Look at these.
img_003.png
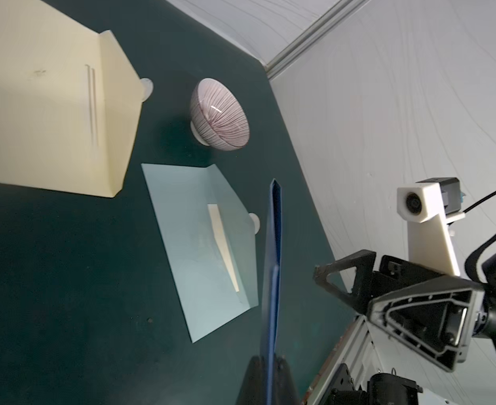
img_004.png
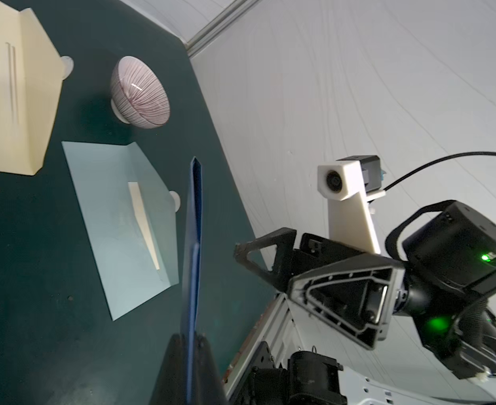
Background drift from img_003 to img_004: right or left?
Left

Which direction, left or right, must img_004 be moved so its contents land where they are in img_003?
Right

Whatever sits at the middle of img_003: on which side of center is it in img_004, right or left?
Left

